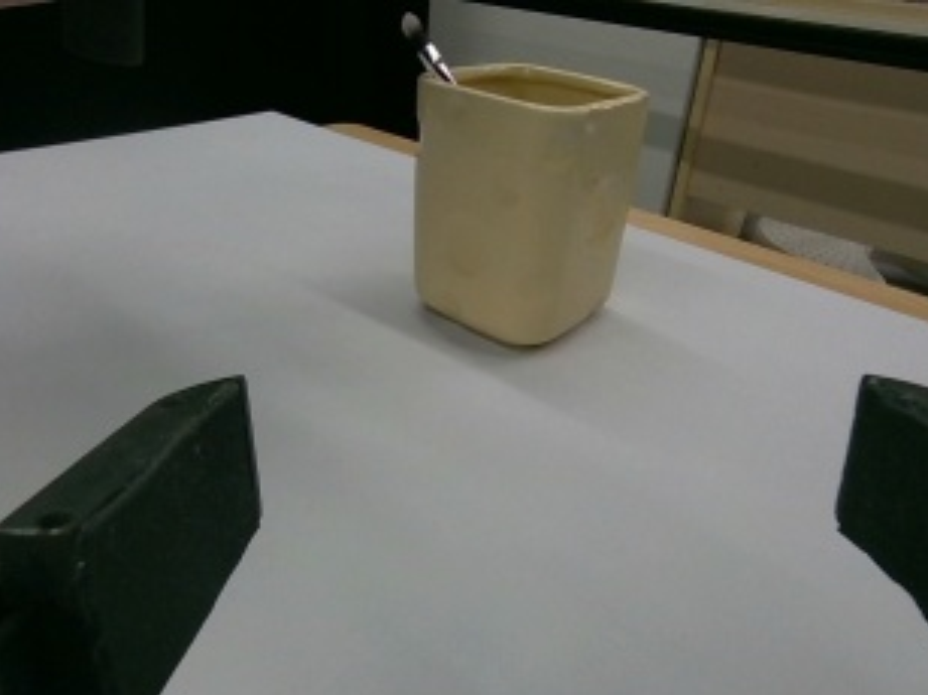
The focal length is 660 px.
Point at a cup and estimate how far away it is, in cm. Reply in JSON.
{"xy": [530, 128], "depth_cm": 24.7}
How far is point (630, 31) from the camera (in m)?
1.40
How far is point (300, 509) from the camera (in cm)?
21.4
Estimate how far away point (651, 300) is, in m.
0.36
